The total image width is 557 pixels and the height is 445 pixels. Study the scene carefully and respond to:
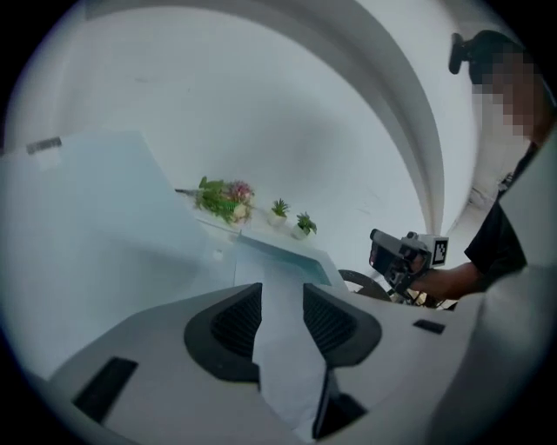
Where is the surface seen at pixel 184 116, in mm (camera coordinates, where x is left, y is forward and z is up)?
(264, 257, 291)

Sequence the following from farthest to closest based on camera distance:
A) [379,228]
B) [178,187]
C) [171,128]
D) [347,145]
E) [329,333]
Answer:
[379,228], [347,145], [178,187], [171,128], [329,333]

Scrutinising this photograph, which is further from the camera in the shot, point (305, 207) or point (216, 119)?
point (305, 207)

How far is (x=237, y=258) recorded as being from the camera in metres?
0.258

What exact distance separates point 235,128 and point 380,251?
19.14 inches

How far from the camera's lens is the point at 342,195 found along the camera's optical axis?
0.548 meters

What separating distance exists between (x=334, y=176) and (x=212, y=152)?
441 millimetres

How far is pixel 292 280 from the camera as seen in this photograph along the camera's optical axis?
26.2 cm

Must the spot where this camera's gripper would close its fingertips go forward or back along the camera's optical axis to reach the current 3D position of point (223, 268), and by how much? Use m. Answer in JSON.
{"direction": "forward", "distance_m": 0.116}

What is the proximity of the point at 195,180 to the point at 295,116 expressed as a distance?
368 mm

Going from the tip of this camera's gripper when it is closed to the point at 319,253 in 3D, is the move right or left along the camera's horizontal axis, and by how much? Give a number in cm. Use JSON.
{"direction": "right", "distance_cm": 9.4}

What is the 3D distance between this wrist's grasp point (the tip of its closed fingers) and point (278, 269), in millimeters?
169

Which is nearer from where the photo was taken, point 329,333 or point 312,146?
point 329,333

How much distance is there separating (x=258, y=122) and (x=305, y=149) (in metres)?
0.173

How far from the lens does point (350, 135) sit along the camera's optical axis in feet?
1.312

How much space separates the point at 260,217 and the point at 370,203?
601 mm

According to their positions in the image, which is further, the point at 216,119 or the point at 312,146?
the point at 312,146

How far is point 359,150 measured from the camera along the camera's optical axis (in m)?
0.444

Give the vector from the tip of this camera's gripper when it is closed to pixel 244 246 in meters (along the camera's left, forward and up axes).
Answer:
(0.084, 0.165, 0.000)

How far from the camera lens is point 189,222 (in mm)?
216

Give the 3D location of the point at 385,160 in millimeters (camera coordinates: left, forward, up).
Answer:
(-506, 496, 296)

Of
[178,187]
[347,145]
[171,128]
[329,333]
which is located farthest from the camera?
[347,145]

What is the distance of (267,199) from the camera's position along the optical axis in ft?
1.513

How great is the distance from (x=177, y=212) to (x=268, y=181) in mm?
302

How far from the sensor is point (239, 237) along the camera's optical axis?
25.8cm

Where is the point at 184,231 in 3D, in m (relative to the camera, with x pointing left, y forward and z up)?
(0.163, 0.198, -0.017)

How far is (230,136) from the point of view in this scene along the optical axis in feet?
1.069
